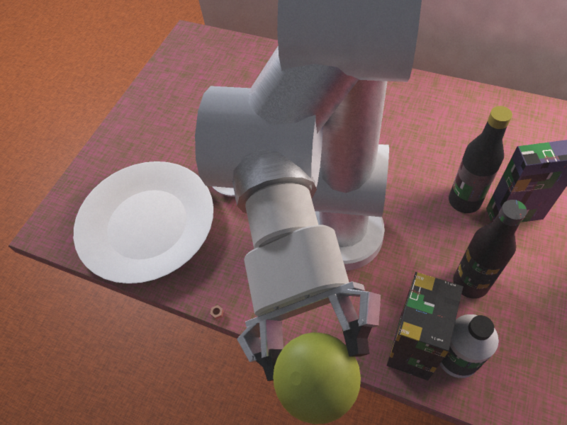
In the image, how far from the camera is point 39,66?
2470 millimetres

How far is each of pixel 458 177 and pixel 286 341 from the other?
403 millimetres

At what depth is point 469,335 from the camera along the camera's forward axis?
0.66 metres

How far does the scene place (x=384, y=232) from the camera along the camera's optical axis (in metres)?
0.90

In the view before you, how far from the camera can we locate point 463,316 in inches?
27.54

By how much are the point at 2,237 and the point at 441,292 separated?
183.8 cm

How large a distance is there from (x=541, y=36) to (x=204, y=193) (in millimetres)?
785

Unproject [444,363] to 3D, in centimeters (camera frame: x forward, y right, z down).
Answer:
(74.9, 24.2, 22.7)

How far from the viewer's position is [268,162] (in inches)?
18.83

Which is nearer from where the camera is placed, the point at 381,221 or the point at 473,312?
the point at 473,312

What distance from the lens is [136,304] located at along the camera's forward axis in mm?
1753

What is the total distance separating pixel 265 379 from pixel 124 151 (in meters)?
0.89

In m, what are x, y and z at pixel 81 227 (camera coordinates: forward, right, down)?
(0.935, -0.381, 0.027)

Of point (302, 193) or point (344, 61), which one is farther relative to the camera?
point (302, 193)

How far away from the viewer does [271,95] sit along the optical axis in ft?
1.55

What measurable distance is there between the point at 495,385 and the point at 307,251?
48.1 cm

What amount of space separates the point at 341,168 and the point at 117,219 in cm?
51.0

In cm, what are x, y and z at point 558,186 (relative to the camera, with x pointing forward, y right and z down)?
(79.6, 44.1, -4.1)

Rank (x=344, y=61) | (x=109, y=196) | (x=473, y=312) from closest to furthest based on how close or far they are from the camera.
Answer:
(x=344, y=61) < (x=473, y=312) < (x=109, y=196)

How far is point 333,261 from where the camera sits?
444 millimetres

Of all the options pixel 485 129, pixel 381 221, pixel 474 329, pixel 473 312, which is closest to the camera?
pixel 474 329

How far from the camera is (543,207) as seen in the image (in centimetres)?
85.1
